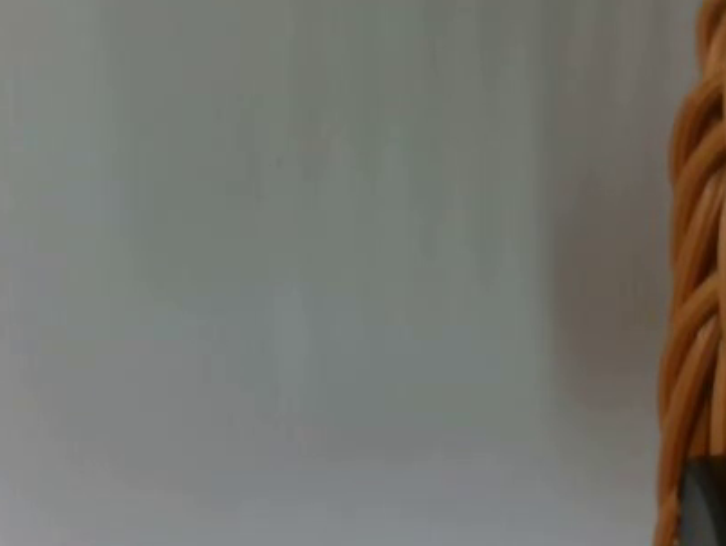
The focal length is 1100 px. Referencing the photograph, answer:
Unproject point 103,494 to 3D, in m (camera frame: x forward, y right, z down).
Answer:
(0.206, -0.047, 0.040)

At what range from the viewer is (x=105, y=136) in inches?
7.54

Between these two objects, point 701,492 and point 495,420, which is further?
point 495,420

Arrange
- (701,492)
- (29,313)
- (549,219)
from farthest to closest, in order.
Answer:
(549,219), (29,313), (701,492)

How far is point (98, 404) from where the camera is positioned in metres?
0.201

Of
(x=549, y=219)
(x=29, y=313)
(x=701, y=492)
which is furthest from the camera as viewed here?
(x=549, y=219)

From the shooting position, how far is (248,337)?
0.211 meters

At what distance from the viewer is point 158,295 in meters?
0.201

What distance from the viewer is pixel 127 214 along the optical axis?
196mm

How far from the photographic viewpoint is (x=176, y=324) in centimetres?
20.4

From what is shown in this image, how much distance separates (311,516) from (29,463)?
0.057 metres

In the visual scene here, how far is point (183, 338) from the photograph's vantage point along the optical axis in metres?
0.205

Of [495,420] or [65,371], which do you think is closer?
[65,371]

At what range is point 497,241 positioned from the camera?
229mm

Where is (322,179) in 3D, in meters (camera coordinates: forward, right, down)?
(0.210, -0.008, -0.018)

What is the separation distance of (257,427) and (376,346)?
29 millimetres

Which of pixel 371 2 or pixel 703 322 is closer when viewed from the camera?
pixel 703 322

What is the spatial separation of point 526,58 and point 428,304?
5.4cm

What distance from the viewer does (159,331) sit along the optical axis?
0.203 meters

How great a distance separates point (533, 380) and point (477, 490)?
0.026 meters

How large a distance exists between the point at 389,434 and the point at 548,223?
55 millimetres

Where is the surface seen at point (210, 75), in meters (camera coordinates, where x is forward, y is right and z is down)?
(0.197, -0.027, -0.035)

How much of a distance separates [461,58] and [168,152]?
6.1cm
